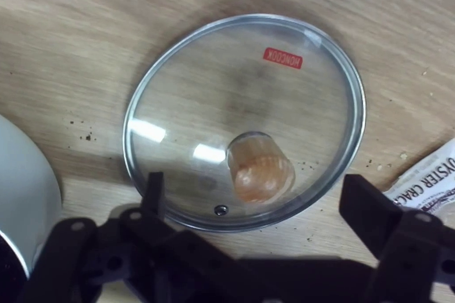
* **the brown knob at (262,171) width, estimated (centimetres):** 3
* **farther object (the lid at (244,122) | the brown knob at (262,171)):** lid
